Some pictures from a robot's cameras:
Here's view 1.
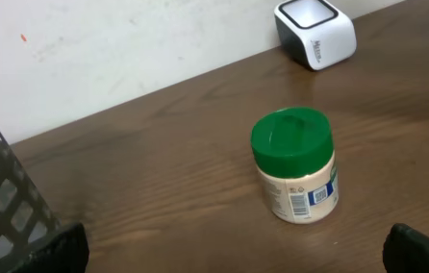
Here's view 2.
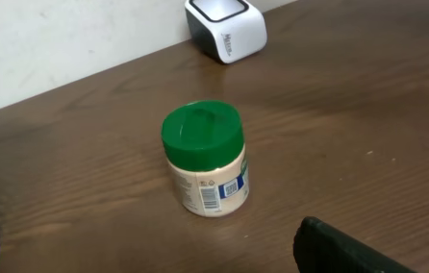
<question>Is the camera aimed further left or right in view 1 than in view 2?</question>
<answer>Left.</answer>
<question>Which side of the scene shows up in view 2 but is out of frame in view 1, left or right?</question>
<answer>Right.</answer>
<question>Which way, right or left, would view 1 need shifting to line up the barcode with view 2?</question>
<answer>Left.</answer>
